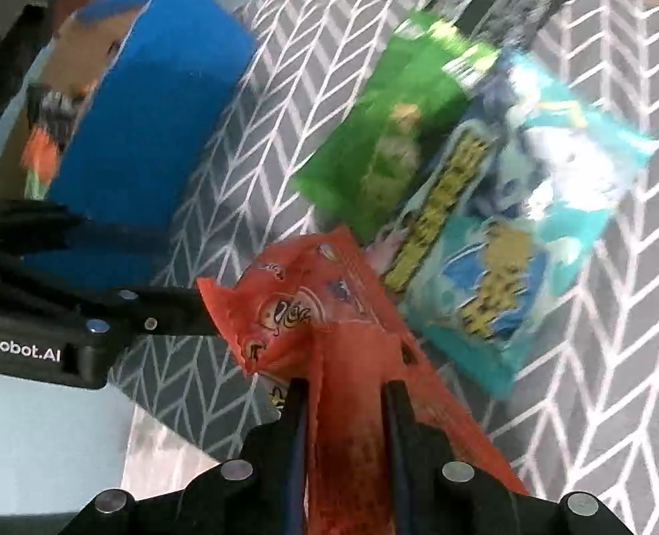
- Distance from camera: which is greater, the point at <471, 110> or the point at <304, 112>? Tell me briefly.
- The point at <304, 112> is deeper.
- Let me check the distance from the point at <233, 182> to the point at <304, 112>. Tell me briefly.
- About 7.4 cm apart.
- Give me the depth of the point at <233, 182>. Tell me briefly.
- About 30.2 cm.
- How far does the camera sit from the point at <38, 186>? Tell me briefly.
- 28.6 cm or so.
